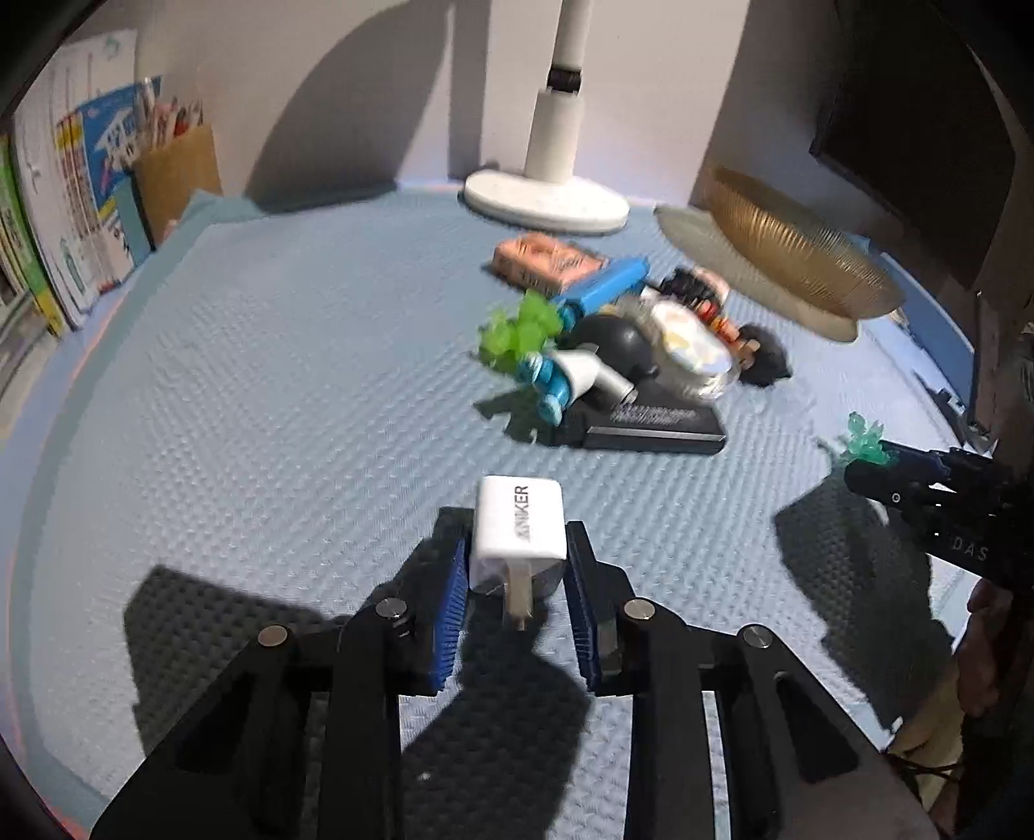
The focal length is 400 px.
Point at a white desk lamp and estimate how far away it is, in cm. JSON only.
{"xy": [547, 196], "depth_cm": 30.9}
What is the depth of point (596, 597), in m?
0.085
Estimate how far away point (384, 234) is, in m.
0.261
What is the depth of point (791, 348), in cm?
24.7
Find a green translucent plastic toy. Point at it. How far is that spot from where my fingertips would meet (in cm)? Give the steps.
Where the fingertips would meet: at (511, 535), depth ≈ 13.1 cm
Green translucent plastic toy: at (508, 339), depth ≈ 18.2 cm
Ahead = object depth - fingertip depth = 18.2 - 13.1 = 5.1 cm
Right of the fingertips ≈ -0.2 cm
Down from the fingertips ≈ -7.8 cm
Total distance = √(ahead² + right² + down²) = √(5.1² + (-0.2)² + (-7.8)²) = 9.3 cm
